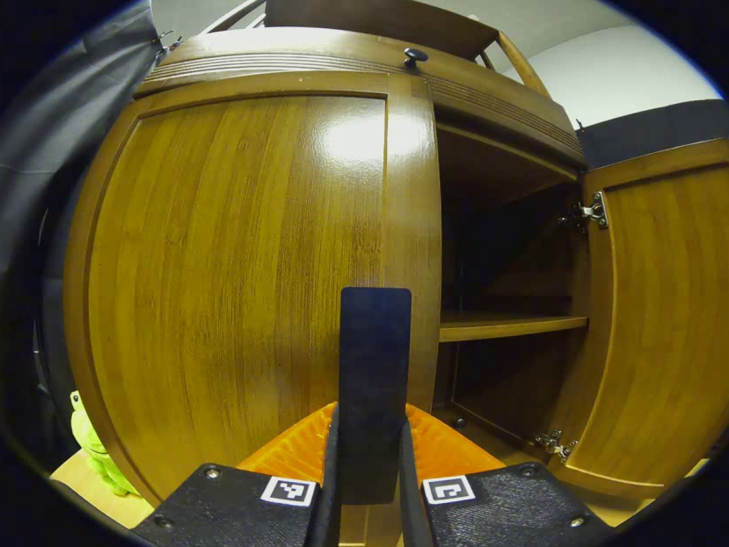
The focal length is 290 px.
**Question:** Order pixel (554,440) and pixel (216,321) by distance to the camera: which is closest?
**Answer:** Pixel (216,321).

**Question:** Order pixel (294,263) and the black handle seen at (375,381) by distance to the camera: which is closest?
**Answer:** The black handle seen at (375,381).

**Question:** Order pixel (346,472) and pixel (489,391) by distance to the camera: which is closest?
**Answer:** Pixel (346,472).

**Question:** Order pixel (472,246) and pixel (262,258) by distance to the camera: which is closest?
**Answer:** Pixel (262,258).

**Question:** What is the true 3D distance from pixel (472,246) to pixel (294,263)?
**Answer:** 44.2 centimetres.

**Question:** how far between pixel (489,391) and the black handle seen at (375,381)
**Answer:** 42.9 centimetres.

